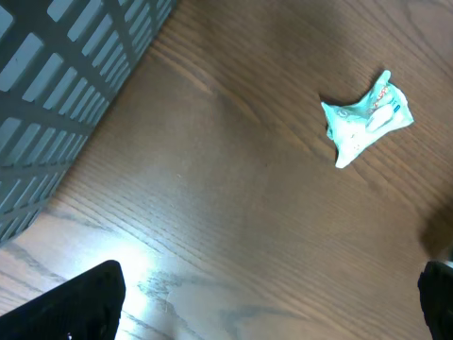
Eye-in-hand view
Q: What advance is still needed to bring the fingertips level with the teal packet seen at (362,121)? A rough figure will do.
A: approx. 11 in
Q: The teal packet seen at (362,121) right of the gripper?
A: yes
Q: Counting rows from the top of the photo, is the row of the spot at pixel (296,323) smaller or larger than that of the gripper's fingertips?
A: larger
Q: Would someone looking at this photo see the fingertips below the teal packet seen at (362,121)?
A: yes
